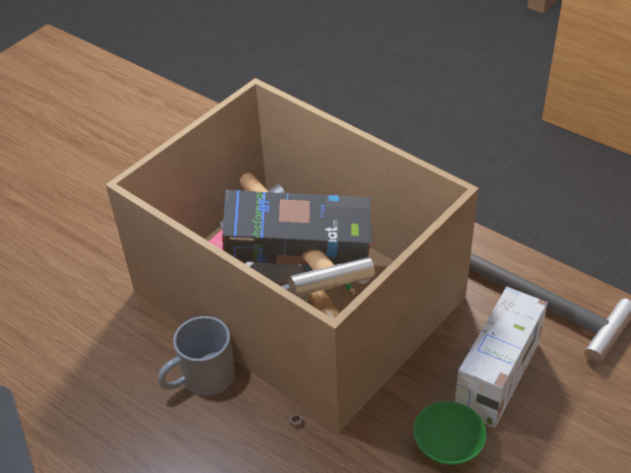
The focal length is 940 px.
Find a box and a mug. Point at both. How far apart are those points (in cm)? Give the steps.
Box: pixel (295, 227), depth ≈ 124.0 cm
Mug: pixel (201, 345), depth ≈ 133.1 cm
Offset across the image ≈ 21.3 cm
Depth offset = 133.1 − 124.0 = 9.1 cm
Straight-line distance = √(offset across the image² + depth offset²) = √(21.3² + 9.1²) = 23.2 cm
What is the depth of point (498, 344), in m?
1.224
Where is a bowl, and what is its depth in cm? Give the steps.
Location: (450, 433)
Edges: (414, 433), (485, 433)
Apparent span = 485 − 414 = 71 px
Actual span ≈ 9.1 cm
Depth = focal length × actual span / apparent span = 940 × 9.1 / 71 = 120.5 cm
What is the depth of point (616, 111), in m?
2.910
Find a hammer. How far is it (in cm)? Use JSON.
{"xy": [563, 307], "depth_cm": 135.2}
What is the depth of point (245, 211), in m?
1.247
